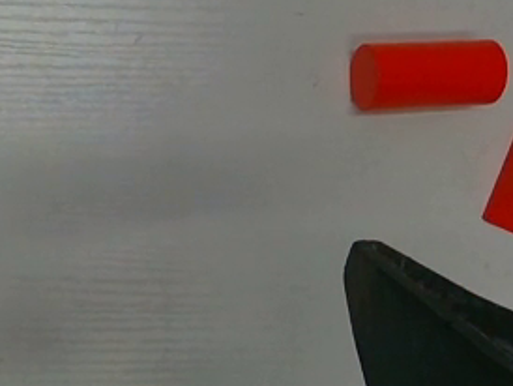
Question: is the red cylinder narrow enough for a gripper opening of 1 cm?
Answer: No

Question: To sit in the horizontal centre of the image, should the red cylinder move right or left?
Answer: Left

